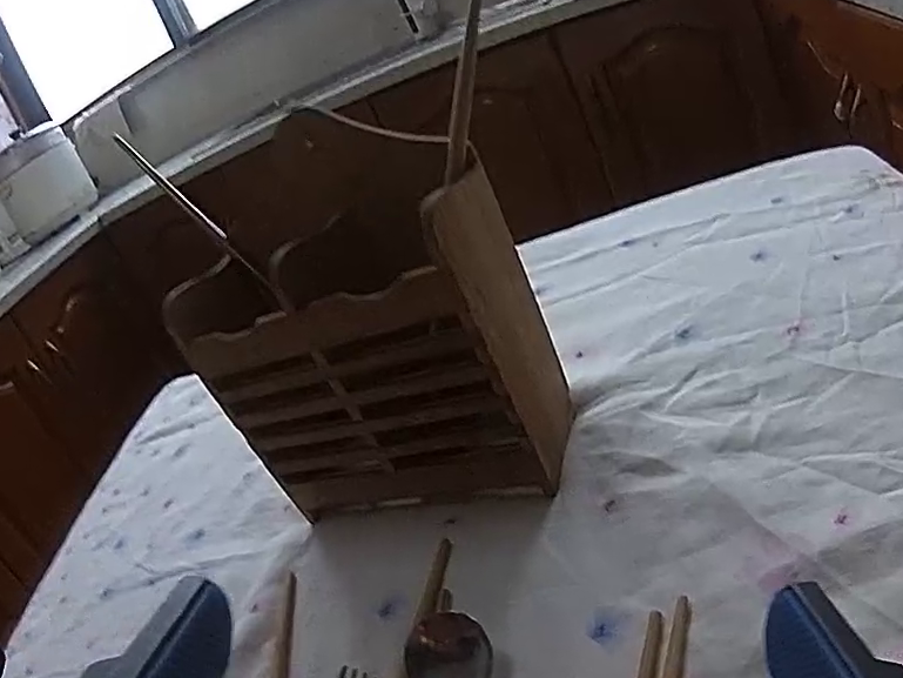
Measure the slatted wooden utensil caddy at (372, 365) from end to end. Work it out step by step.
Actual size ≈ 18.6 cm
Endpoints: (278, 131), (426, 500)
Size in pixels = √((426 − 278)² + (500 − 131)²) = 398 px
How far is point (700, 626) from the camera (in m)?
0.228
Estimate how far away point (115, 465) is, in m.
0.536
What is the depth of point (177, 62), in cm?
176.4
